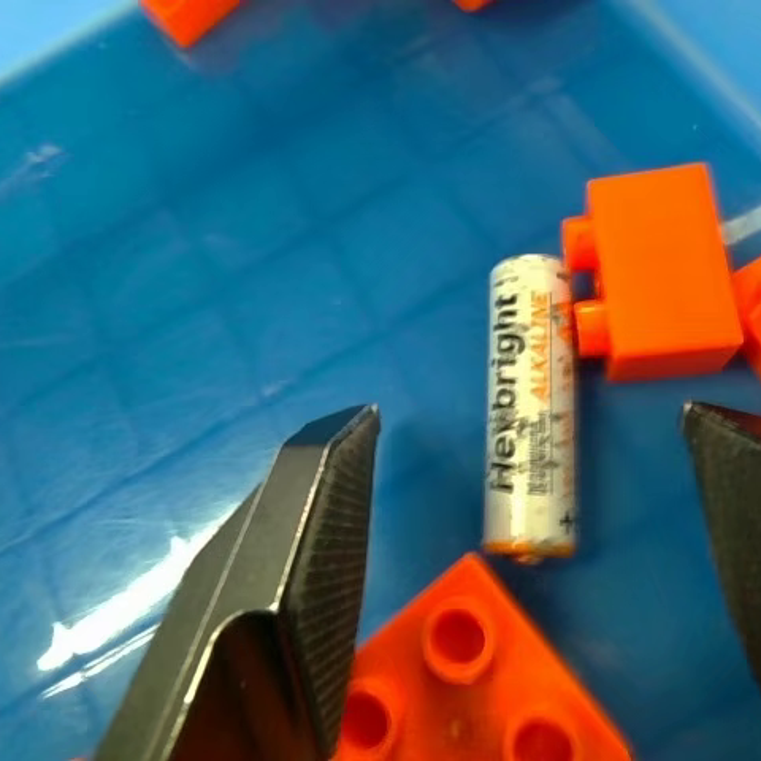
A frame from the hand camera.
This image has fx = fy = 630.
gripper opening for the battery near (531, 371): 0.6 in
